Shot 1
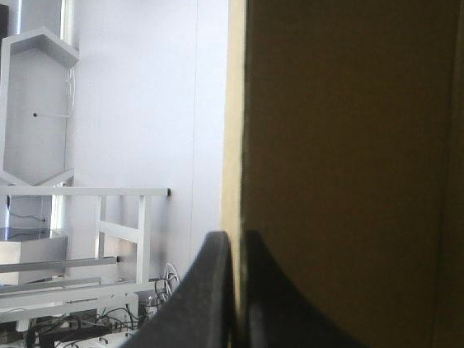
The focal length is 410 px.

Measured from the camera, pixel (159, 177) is 2.7m away.
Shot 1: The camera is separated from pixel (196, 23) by 2.4m.
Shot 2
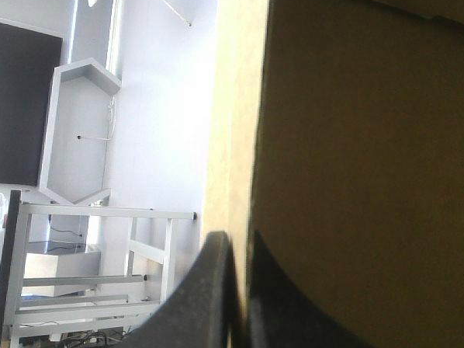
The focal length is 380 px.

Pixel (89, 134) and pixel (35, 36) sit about 1.3m from each other.
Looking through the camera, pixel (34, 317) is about 2.1m away.
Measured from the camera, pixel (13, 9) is 4.4m away.
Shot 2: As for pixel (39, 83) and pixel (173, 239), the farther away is pixel (39, 83).
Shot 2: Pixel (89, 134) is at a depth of 4.9m.
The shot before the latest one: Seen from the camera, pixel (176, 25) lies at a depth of 2.6m.
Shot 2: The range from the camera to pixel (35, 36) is 4.5m.
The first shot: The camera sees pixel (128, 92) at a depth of 3.3m.
